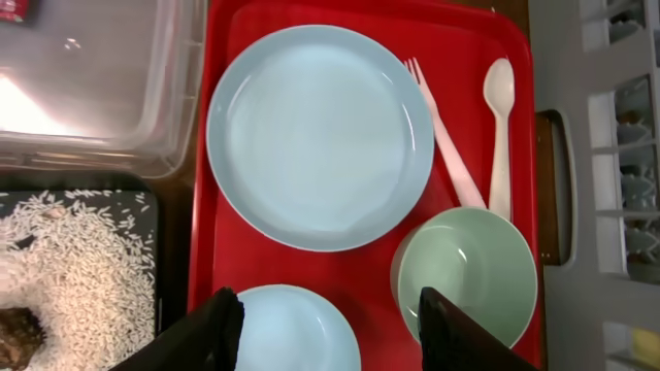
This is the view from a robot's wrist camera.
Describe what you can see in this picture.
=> A red tray holds a pale blue plate, a smaller pale blue dish, a light green bowl or cup, a fork and a spoon, with a clear container and a dark tray of white grains to the left and a grey crate to the right.
Give the depth of the surface at (152,138) relative to the camera. A rough figure will do. Tell me briefly.
=> Estimated at 18cm.
What is the distance between the camera and the brown chunk seen at (19,330)? A rough figure will do. Tell me briefly.
=> Somewhere near 22cm.
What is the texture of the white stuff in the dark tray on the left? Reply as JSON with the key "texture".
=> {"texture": "grainy"}
From where this photo was taken, how far away is the blue bowl seen at (294,335)? A rough figure will do. Tell me briefly.
=> Close to 27cm.
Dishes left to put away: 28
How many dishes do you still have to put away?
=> I still have 28 dishes to put away.
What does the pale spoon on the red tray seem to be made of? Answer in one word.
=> Plastic
